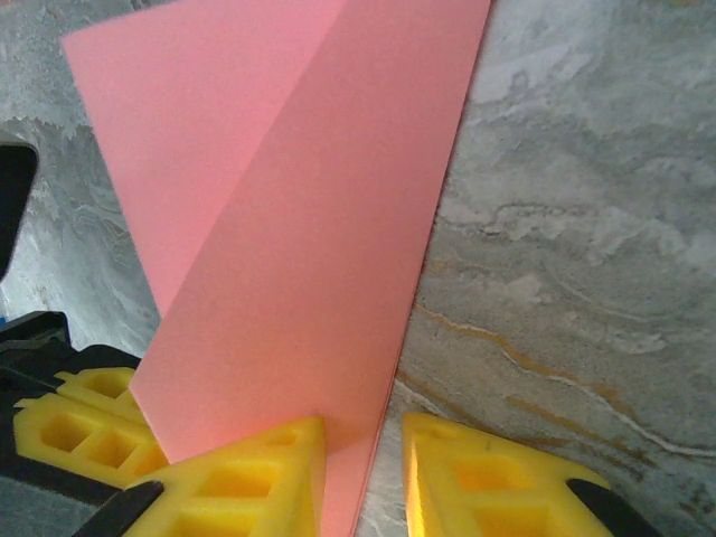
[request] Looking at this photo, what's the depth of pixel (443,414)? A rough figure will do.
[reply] 9 cm
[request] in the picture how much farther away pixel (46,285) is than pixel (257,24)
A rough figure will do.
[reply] 20 cm
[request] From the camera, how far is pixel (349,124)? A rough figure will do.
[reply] 8 cm
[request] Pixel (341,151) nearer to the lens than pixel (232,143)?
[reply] Yes
